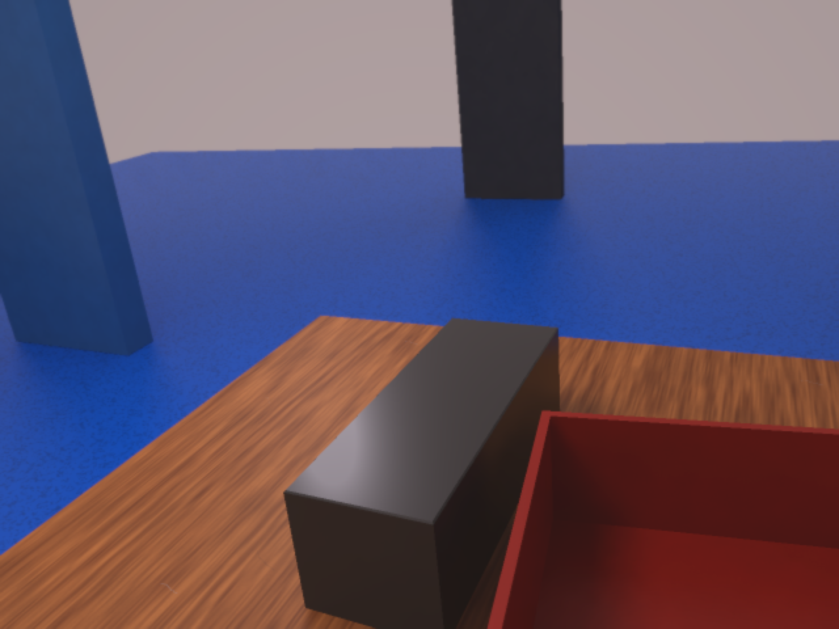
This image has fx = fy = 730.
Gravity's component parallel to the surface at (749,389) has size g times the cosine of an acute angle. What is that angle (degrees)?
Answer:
90°.
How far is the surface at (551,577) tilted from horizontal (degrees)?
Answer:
1°.
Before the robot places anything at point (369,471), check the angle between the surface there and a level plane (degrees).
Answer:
0°.
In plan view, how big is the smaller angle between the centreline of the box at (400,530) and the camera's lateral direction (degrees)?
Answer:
66°.
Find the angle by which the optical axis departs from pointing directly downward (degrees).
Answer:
68°.
